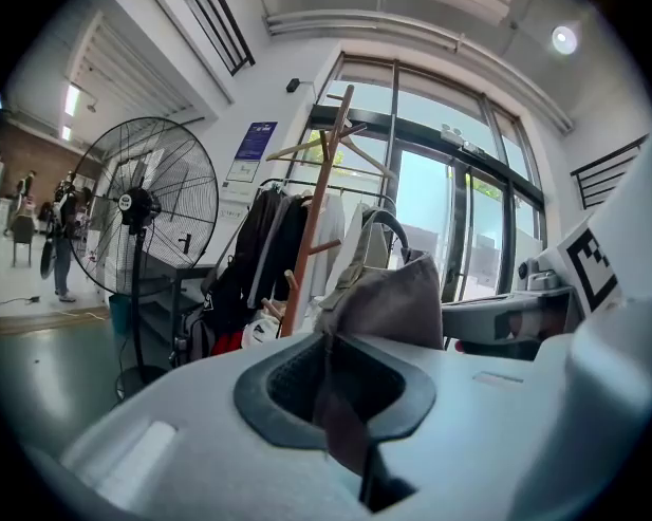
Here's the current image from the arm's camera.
more distant of the spot at (x=204, y=211) / the spot at (x=219, y=273): The spot at (x=219, y=273).
distant one of the spot at (x=218, y=289), the spot at (x=438, y=217): The spot at (x=438, y=217).
viewer distance to the spot at (x=186, y=316): 84.2 cm.
